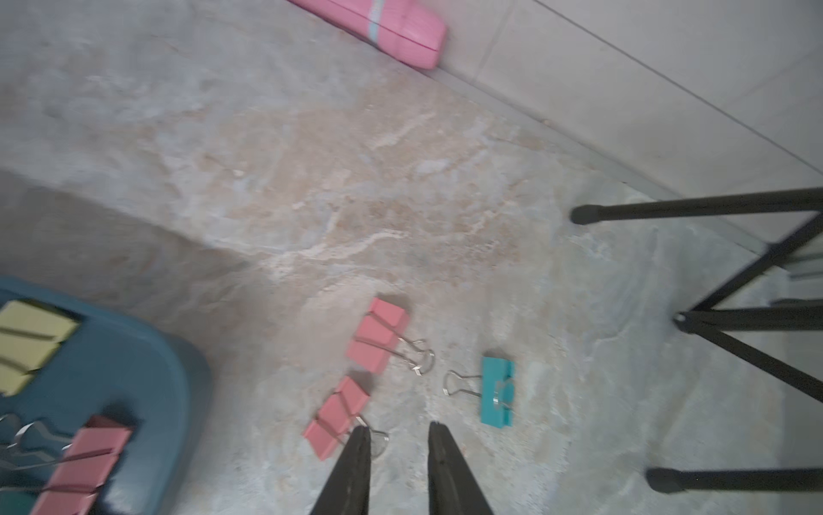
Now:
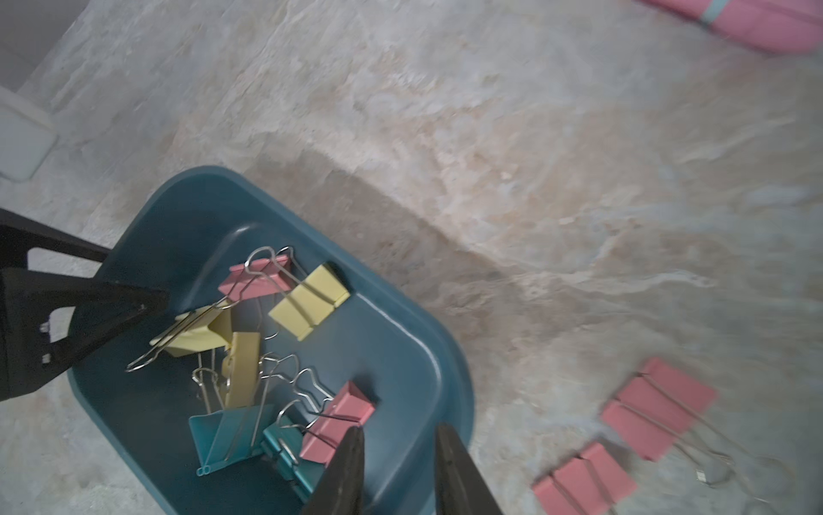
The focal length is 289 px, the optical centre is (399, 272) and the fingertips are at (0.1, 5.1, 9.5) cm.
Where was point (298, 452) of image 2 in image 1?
out of view
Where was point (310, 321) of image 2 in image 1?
[22, 368]
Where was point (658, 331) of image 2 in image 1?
[377, 277]
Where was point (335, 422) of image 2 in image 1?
[74, 464]
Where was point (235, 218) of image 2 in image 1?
out of view
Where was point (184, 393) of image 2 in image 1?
out of view
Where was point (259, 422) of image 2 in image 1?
out of view
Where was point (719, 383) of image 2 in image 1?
[419, 302]
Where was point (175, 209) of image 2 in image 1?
out of view
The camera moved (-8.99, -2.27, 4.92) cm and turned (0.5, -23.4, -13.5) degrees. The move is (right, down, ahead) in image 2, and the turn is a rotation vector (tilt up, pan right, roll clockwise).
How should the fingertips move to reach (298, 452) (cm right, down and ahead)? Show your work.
Match in image 1: out of view, so can't triangulate
Depth by eye ≈ 19.8 cm
Right of the camera ≈ -6.9 cm
Down from the camera ≈ 11.4 cm
From the fingertips = (right, down, depth) − fingertips = (-6.9, 11.4, 19.8) − (0.1, 5.1, 9.5) = (-7.0, 6.3, 10.3) cm
Between the fingers? no
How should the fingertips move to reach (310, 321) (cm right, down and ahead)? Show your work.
Match in image 1: (22, 368)
Lens distortion: small
Corrected for the turn = (22, 368) rotated by (-0.5, 23.4, 13.5) degrees = (230, 289)
Disparity in x = 230 − 310 = -80 px
Pixels from centre = 230 − 399 = -169 px
Depth = (focal length × move right − pixels from centre × move ahead) / disparity = (289 × (-8.99) − (-169) × 4.92) / (-80) = (-2598.11 − (-831.48)) / (-80) = -1766.63 / (-80) = 22.1 cm
Right of the camera ≈ -6.8 cm
Down from the camera ≈ 3.5 cm
From the fingertips = (right, down, depth) − fingertips = (-6.8, 3.5, 22.1) − (0.1, 5.1, 9.5) = (-6.9, -1.6, 12.6) cm
Between the fingers? no
